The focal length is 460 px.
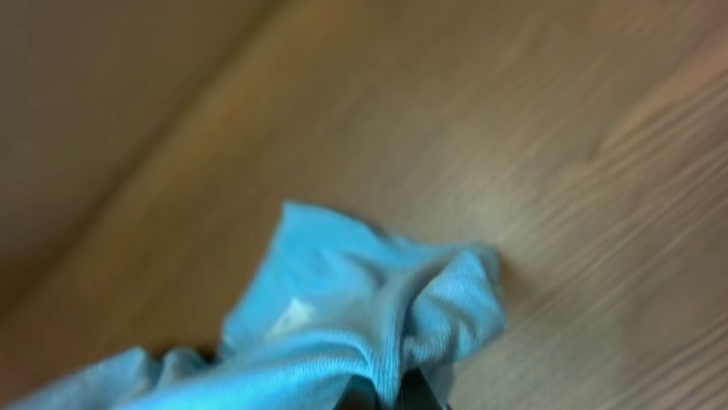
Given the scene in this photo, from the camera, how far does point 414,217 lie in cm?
45.1

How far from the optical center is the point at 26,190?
553mm

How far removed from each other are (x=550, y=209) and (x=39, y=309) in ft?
2.258

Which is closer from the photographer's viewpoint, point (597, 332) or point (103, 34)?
point (597, 332)

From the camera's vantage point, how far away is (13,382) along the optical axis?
0.659 meters

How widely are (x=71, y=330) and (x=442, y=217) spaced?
0.526m

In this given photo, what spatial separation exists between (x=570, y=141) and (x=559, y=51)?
0.086m

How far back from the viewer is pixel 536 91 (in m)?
0.420

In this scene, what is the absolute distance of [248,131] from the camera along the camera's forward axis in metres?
0.556

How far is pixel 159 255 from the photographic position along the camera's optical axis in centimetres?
58.3

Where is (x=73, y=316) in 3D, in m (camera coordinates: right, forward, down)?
(-0.389, 0.630, 0.150)

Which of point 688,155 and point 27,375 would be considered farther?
point 27,375

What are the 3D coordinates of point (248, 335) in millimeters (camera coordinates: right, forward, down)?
(-126, 506, 143)

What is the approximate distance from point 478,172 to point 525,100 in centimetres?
7.9

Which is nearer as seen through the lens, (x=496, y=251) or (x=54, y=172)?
(x=496, y=251)

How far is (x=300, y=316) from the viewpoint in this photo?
0.480m

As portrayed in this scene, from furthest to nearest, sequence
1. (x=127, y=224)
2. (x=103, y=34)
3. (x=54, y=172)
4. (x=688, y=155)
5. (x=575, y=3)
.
(x=127, y=224), (x=54, y=172), (x=103, y=34), (x=575, y=3), (x=688, y=155)

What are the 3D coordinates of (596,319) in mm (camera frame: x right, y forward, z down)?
(193, 369, 95)

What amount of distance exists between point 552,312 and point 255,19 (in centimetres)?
46.9

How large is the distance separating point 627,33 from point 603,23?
0.023 m

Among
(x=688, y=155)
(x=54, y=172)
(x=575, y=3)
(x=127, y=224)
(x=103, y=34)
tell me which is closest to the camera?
(x=688, y=155)

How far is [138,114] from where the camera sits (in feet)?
1.886

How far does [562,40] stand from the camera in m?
0.418
